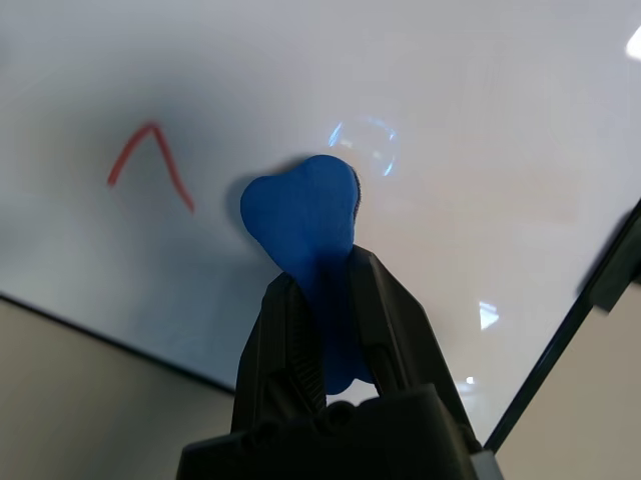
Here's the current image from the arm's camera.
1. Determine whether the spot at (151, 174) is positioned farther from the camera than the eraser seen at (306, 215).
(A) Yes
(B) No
(A) Yes
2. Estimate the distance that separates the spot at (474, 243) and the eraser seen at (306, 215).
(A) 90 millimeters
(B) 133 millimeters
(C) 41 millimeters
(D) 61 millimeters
(D) 61 millimeters
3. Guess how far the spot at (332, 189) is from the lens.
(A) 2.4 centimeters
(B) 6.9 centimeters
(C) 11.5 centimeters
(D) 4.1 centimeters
(C) 11.5 centimeters
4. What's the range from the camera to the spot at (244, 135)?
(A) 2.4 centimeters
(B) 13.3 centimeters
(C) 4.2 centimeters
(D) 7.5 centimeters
(B) 13.3 centimeters
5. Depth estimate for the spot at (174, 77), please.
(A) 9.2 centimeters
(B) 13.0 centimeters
(B) 13.0 centimeters
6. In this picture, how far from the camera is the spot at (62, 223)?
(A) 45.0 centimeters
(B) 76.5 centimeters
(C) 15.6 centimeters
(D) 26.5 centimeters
(C) 15.6 centimeters
